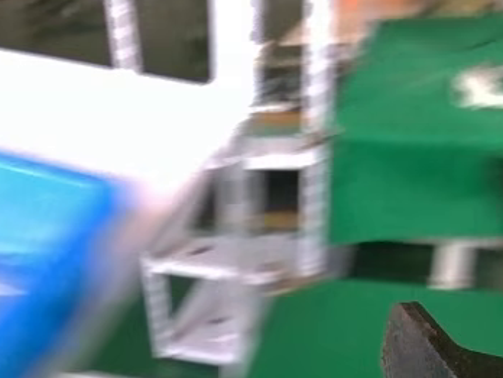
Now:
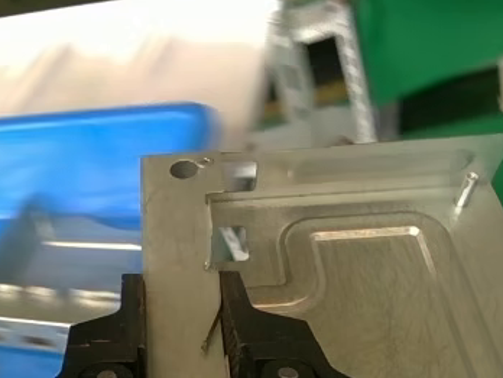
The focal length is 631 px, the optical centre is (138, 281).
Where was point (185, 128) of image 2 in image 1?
[104, 201]
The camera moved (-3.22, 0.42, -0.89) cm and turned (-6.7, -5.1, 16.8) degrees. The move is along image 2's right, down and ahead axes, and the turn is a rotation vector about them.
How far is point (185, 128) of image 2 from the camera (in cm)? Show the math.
Same point in image 1: (104, 201)
Lens distortion: small
With the camera's turn undone = (104, 201) rotated by (6.7, 5.1, -16.8) degrees = (126, 131)
Disparity in x = 126 - 185 = -59 px
Pixels from centre = 126 - 138 = -12 px
Depth = (focal length * move right - pixels from centre * move ahead) / disparity = (631 * (-3.22) - (-12) * (-0.89)) / (-59) = (-2031.82 - 10.68) / (-59) = -2042.5 / (-59) = 34.6 cm
